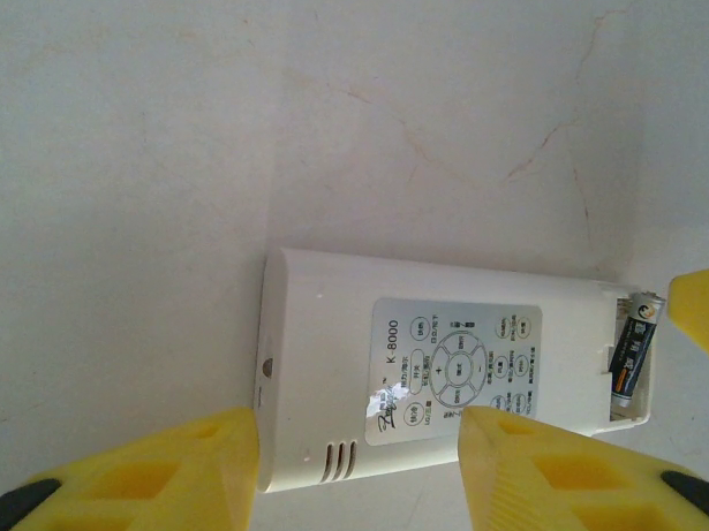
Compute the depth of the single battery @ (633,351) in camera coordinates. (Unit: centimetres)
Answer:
16.2 cm
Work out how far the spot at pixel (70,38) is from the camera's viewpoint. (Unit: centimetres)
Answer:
9.1 cm
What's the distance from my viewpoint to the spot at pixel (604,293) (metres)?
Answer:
0.156 m
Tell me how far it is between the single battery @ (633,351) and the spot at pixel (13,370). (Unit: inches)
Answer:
7.2 in
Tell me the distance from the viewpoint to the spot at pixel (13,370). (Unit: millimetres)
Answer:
87 mm
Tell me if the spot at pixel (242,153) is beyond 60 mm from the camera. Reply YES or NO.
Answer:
YES
